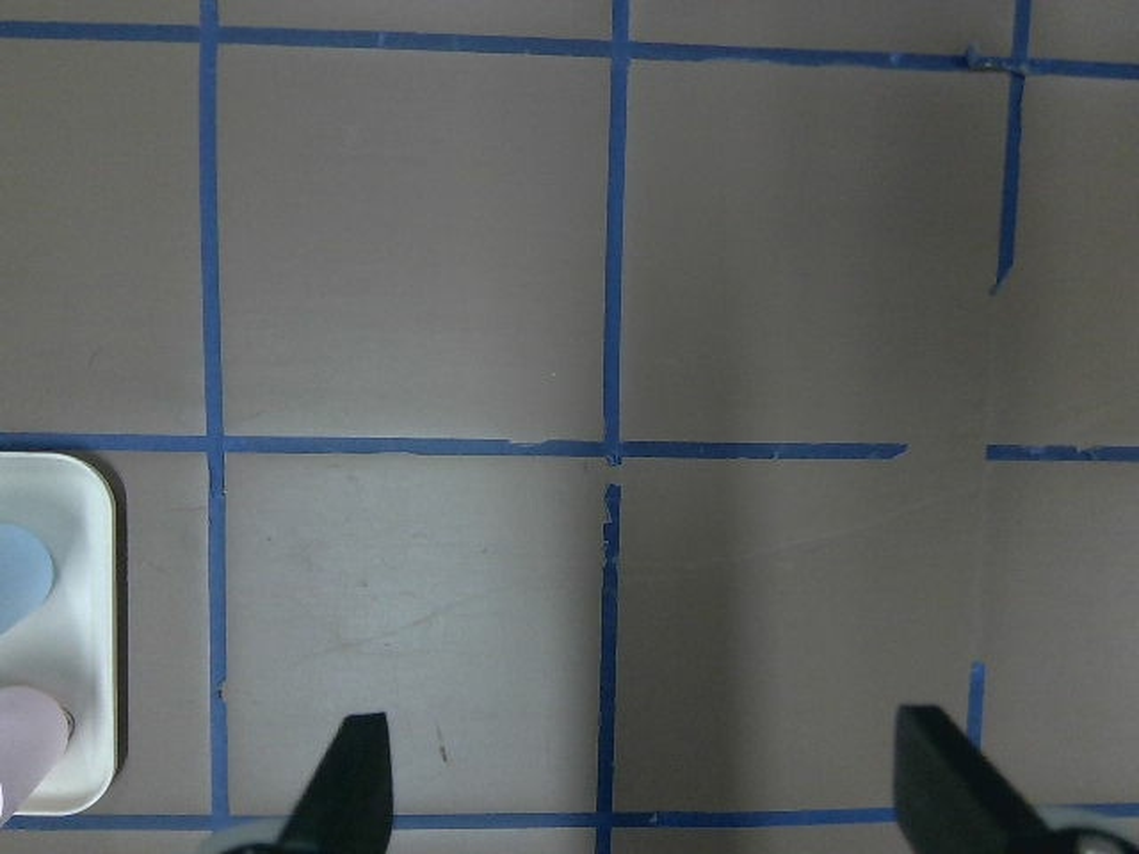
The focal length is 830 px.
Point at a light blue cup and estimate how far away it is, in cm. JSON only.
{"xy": [25, 561], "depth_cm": 46.9}
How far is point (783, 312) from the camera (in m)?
0.509
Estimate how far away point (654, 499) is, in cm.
51.5
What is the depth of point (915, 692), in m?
0.535
